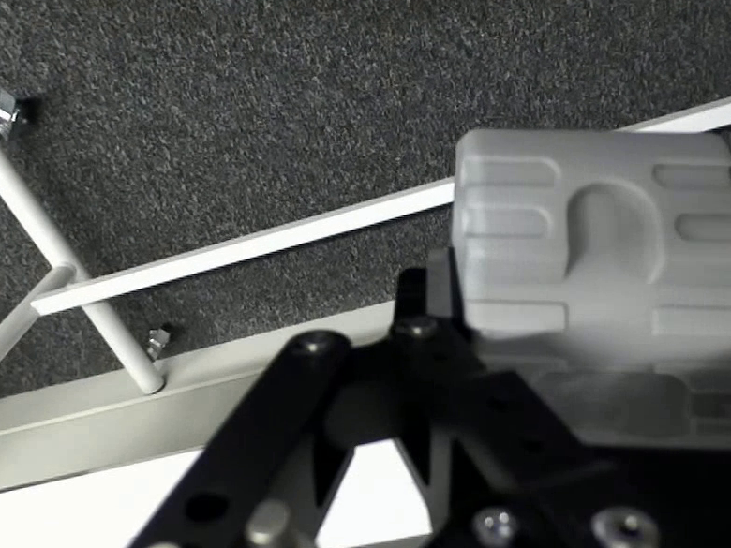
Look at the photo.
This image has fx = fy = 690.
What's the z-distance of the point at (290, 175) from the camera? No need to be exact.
It's 1.06 m away.
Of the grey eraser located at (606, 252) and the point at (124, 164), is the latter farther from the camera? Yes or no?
yes
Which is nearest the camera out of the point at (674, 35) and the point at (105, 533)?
That's the point at (105, 533).
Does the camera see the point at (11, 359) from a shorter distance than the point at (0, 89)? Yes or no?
no
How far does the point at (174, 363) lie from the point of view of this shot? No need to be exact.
Looks like 1.27 m.
